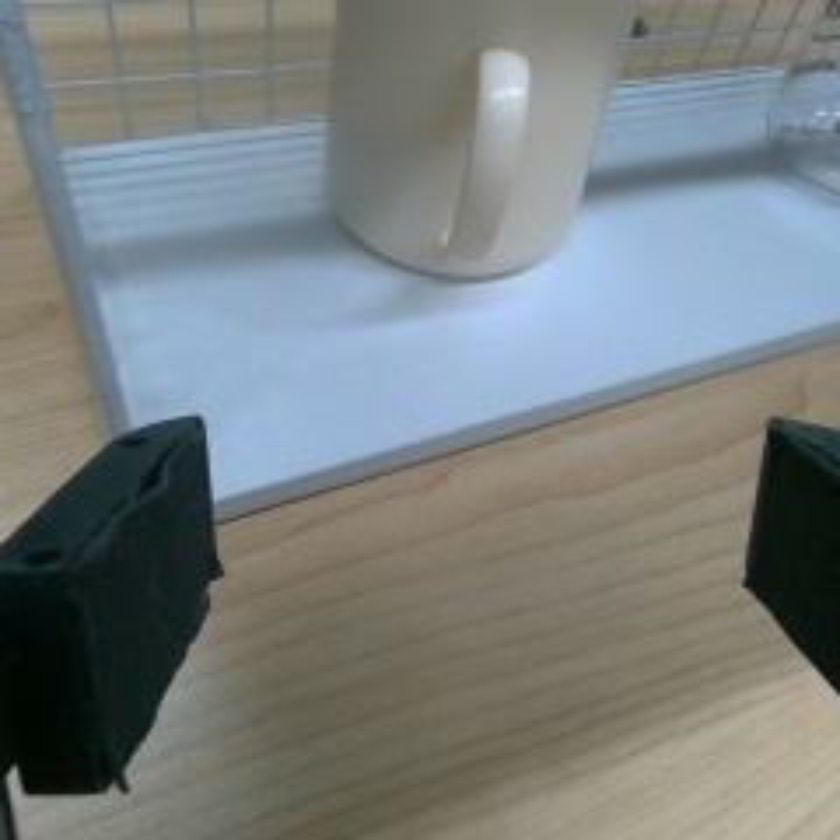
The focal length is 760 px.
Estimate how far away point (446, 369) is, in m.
0.22
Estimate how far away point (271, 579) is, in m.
0.19
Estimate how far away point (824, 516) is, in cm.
8.5
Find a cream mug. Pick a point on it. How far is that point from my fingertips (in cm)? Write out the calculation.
Where the fingertips would meet: pixel (471, 470), depth ≈ 11.4 cm
Cream mug: pixel (428, 190), depth ≈ 21.2 cm
Ahead = object depth - fingertip depth = 21.2 - 11.4 = 9.8 cm
Right of the fingertips ≈ -0.3 cm
Down from the fingertips ≈ -7.2 cm
Total distance = √(ahead² + right² + down²) = √(9.8² + (-0.3)² + (-7.2)²) = 12.2 cm
